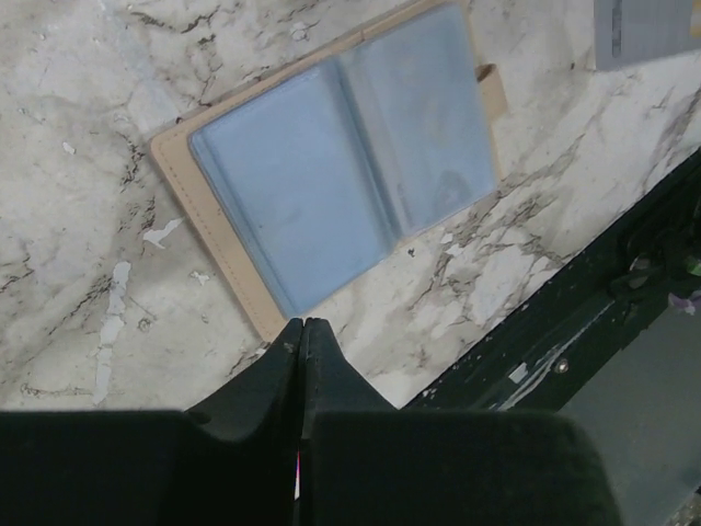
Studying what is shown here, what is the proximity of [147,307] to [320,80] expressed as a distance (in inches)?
4.61

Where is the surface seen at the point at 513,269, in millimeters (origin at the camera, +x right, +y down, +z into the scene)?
(104, 4, 309)

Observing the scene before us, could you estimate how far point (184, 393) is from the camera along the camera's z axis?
0.699 feet

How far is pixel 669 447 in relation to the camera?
0.55 metres

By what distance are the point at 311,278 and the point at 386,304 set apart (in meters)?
0.06

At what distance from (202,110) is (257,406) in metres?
0.14

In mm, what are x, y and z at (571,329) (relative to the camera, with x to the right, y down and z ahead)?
(167, 50, 365)

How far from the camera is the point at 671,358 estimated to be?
0.48 meters

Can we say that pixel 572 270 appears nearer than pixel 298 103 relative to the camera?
No

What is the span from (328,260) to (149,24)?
0.12m

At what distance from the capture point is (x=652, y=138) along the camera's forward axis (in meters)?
0.35

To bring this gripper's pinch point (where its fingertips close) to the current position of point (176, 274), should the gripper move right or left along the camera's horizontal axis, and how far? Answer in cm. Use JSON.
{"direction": "left", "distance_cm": 5.8}

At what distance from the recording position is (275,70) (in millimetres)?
191

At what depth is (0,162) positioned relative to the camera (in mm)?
152

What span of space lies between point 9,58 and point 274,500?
0.531ft

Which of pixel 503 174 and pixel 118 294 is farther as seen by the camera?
pixel 503 174

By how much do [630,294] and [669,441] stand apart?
0.918 ft

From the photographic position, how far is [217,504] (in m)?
0.04

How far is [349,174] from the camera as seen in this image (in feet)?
0.70

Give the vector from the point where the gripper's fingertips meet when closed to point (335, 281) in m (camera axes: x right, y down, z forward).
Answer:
(0.007, -0.012, 0.079)

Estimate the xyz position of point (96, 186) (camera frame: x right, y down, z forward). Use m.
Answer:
(-0.093, -0.028, 0.169)

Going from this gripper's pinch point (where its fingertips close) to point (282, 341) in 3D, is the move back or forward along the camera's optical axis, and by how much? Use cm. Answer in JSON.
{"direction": "back", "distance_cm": 3.0}

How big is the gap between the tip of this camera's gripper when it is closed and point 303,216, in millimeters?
71

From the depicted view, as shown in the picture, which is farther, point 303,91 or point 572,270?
point 572,270

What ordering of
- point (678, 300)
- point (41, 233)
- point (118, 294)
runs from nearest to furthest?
point (41, 233), point (118, 294), point (678, 300)

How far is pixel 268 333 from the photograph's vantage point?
0.730 feet

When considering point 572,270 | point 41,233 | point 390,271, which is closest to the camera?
point 41,233
